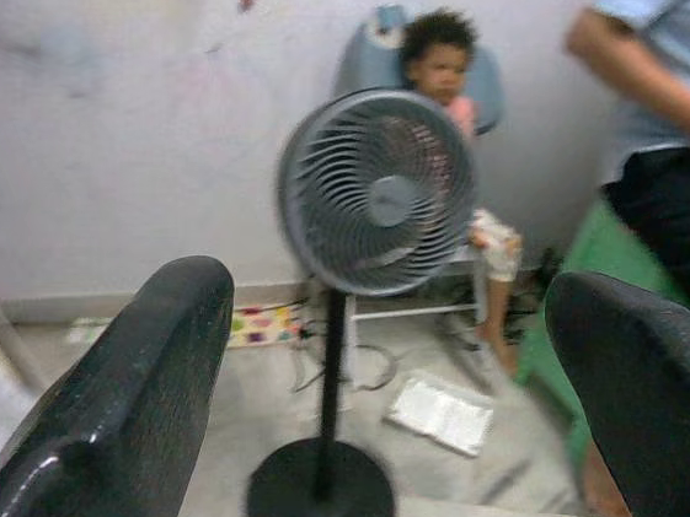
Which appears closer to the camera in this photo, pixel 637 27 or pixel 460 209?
pixel 460 209

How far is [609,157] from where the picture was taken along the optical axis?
106.9 cm

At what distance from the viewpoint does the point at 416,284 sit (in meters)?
0.67

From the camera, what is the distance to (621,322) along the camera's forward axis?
7.7 cm

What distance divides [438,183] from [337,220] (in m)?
0.14

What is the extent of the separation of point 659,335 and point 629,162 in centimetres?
108.9

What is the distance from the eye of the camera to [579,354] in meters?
0.09

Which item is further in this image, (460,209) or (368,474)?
(368,474)

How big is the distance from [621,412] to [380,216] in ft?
1.82

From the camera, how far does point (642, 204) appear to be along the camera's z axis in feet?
3.14

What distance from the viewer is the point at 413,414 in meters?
1.18

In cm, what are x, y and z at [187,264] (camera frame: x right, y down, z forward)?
(-2.9, 0.1, 9.3)

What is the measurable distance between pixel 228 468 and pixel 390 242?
0.65m

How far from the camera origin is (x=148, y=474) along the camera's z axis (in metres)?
0.06

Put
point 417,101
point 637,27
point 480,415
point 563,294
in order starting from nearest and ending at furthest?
point 563,294
point 417,101
point 637,27
point 480,415

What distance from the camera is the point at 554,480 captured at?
1.09 metres

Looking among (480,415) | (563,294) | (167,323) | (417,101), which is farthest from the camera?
(480,415)

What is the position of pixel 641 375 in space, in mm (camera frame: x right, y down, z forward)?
(43, 17, 72)

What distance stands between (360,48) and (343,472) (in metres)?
1.00

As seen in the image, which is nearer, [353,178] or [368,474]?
[353,178]

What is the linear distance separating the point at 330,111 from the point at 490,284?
77.8 cm

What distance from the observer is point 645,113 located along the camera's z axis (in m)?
0.96

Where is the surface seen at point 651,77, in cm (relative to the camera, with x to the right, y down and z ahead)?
(55.5, -32.8, 88.4)
